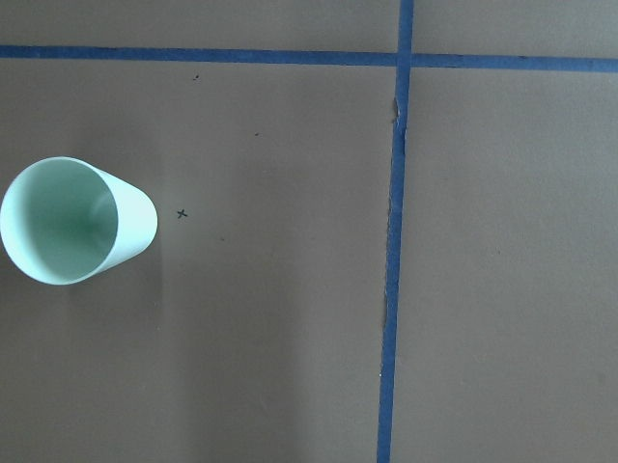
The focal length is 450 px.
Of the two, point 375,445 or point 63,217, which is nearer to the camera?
point 63,217

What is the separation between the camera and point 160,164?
0.35m

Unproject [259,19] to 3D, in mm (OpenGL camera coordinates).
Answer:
(-39, 161, -341)

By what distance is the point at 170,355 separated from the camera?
34.8cm

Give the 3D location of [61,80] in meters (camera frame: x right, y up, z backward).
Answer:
(-0.195, 0.117, -0.349)

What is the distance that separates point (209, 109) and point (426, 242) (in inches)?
7.66

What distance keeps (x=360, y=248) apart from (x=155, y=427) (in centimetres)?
21.3

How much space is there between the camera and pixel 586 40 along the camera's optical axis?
328 millimetres

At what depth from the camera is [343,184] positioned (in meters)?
0.34

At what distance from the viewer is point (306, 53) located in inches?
13.34

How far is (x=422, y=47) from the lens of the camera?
334 mm

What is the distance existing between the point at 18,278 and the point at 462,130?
36.3 centimetres

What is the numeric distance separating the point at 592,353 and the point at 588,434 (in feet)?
0.20

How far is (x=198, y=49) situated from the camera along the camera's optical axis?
1.126 ft

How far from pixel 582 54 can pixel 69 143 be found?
39.6cm

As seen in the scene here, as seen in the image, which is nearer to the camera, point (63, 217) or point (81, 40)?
point (63, 217)

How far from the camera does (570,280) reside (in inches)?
13.03

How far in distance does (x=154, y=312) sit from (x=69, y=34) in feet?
0.75

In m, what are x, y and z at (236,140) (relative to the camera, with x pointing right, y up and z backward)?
(-0.057, 0.069, -0.343)

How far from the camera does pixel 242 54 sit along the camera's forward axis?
34.1 cm
